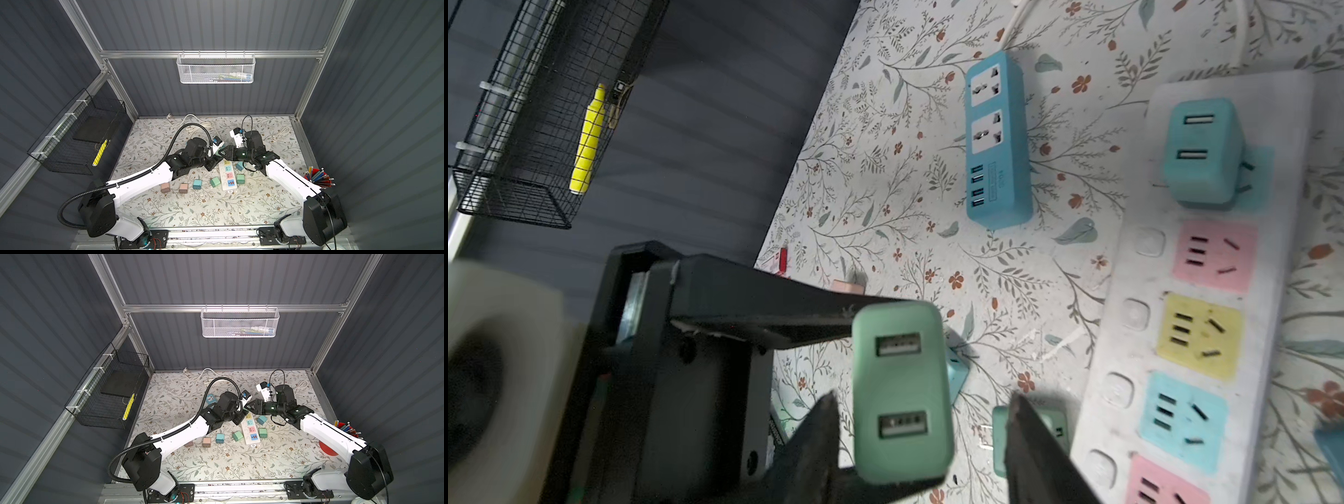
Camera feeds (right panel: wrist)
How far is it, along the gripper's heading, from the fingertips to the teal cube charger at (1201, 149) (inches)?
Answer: 4.3 inches.
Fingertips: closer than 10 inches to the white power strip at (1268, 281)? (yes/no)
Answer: Yes.
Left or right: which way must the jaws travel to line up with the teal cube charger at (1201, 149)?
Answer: Right.
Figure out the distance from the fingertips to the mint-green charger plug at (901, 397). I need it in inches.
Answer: 0.2 inches.
